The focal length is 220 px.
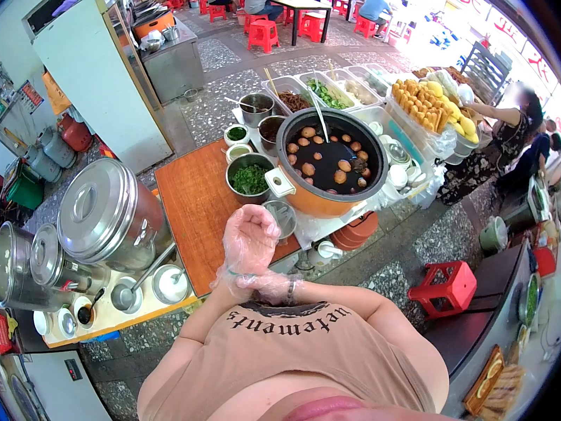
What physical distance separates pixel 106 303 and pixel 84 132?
204.1cm

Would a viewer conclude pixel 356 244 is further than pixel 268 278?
Yes

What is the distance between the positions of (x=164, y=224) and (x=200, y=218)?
6.21 inches

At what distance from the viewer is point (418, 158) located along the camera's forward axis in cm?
82.5

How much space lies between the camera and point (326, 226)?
2.487ft

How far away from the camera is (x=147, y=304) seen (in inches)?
29.05

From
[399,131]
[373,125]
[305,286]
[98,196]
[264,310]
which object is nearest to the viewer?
[264,310]

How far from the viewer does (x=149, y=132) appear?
1367mm

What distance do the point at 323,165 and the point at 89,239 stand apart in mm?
1245

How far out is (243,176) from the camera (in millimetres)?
814

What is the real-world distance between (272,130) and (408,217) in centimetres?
147.9

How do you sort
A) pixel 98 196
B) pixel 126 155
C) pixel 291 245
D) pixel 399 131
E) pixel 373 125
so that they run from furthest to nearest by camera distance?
pixel 126 155 → pixel 373 125 → pixel 399 131 → pixel 291 245 → pixel 98 196

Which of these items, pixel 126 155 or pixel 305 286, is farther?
pixel 126 155

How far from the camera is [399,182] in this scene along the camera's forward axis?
2.674 ft

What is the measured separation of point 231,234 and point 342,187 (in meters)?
0.472

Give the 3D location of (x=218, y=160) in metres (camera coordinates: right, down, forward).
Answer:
(-0.262, -0.215, 0.881)

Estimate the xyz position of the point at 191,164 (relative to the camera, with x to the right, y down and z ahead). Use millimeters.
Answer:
(-385, -204, 870)

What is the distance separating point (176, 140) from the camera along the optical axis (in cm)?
178.7

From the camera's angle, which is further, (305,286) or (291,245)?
(291,245)

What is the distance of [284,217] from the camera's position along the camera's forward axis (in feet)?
2.430

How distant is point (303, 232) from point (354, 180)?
0.806 ft

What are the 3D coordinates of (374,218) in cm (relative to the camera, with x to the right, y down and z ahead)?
(61.5, 5.2, 131.9)

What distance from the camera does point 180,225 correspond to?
76.4 cm
